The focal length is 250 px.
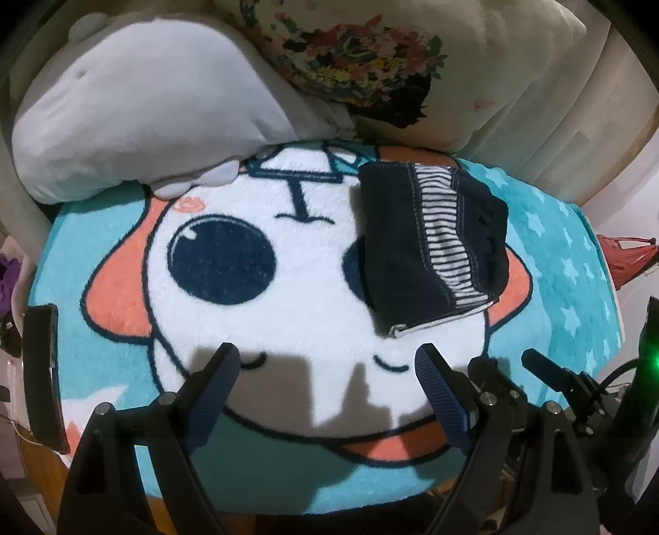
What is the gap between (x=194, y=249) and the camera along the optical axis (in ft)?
0.67

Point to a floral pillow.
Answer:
(371, 54)

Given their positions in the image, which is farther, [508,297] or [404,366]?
[508,297]

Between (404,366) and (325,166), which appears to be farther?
(325,166)

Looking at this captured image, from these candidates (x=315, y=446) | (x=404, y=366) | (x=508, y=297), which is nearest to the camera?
(x=315, y=446)

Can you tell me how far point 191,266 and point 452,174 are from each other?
0.812ft

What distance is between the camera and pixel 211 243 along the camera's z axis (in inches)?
8.25

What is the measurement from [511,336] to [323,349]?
0.21 meters

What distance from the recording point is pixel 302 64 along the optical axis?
17.4 centimetres

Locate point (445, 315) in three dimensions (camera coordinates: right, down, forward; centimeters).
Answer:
(8.8, 3.0, 17.4)

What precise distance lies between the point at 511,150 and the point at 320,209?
0.39 m

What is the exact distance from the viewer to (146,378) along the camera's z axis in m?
0.15

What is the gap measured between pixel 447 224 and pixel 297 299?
14.2 centimetres

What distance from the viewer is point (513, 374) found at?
199 mm

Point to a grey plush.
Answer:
(136,107)

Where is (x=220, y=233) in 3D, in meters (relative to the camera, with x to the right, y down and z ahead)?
(-0.098, -0.039, 0.215)

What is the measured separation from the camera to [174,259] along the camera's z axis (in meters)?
0.20

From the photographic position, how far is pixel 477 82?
16.4cm

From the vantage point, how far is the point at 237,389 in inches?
6.45

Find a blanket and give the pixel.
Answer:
[556,247]

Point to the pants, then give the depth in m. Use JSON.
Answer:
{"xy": [437, 243], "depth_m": 0.201}
